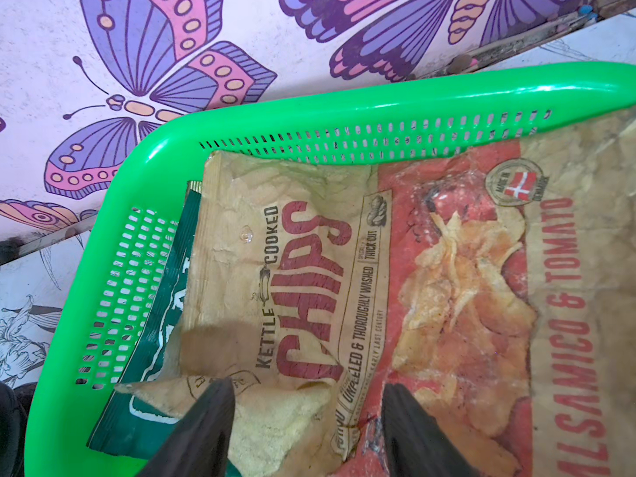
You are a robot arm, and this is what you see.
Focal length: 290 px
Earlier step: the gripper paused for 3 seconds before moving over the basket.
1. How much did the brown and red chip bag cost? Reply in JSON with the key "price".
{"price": "can't tell from the photo"}
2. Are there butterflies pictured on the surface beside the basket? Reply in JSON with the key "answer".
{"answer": "yes"}
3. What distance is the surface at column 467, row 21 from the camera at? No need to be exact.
Approximately 27 cm
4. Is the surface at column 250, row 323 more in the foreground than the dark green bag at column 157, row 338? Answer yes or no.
Yes
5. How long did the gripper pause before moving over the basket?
The gripper paused for 3 seconds.
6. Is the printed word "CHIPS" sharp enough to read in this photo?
Yes, clearly readable
